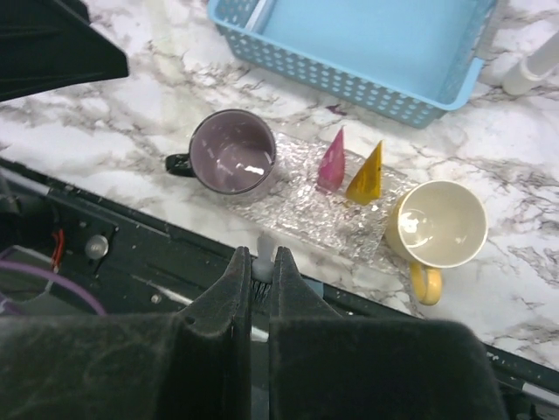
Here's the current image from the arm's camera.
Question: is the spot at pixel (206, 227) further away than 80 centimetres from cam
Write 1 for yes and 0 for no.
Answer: 0

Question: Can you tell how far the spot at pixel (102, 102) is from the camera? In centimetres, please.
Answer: 46.2 centimetres.

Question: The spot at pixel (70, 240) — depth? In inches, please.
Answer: 17.2 inches.

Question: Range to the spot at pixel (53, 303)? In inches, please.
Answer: 16.9 inches.

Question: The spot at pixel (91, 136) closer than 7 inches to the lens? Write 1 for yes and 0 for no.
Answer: 0

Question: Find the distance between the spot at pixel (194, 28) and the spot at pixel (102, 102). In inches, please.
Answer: 6.3 inches.

